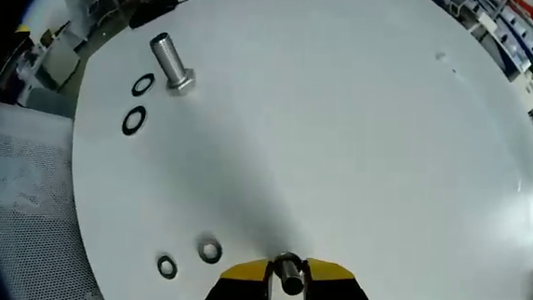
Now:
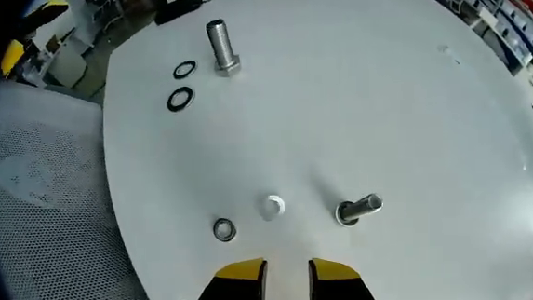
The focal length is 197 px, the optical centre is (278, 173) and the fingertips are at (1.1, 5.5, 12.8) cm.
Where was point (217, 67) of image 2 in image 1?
[168, 85]
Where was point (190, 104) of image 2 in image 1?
[142, 127]
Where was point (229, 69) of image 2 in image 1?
[180, 87]
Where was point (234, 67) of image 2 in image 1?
[187, 84]
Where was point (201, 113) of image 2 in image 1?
[154, 134]
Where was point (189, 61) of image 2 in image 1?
[149, 73]
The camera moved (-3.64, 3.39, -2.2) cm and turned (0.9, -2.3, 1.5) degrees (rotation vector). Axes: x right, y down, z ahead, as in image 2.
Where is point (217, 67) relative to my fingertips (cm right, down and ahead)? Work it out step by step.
In image 1: (168, 85)
Lens distortion: too large to triangulate
Depth ≈ 19.9 cm
Right of the camera ≈ -7.2 cm
Down from the camera ≈ -12.4 cm
From the fingertips = (right, down, depth) - fingertips = (-7.2, -12.4, 19.9) - (1.1, 5.5, 12.8) = (-8.3, -17.9, 7.1) cm
Would closing now pinch that exact spot? no
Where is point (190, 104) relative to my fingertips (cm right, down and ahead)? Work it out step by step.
In image 1: (142, 127)
Lens distortion: too large to triangulate
Depth ≈ 18.7 cm
Right of the camera ≈ -9.5 cm
Down from the camera ≈ -7.3 cm
From the fingertips = (right, down, depth) - fingertips = (-9.5, -7.3, 18.7) - (1.1, 5.5, 12.8) = (-10.6, -12.8, 5.9) cm
Would closing now pinch that exact spot? no
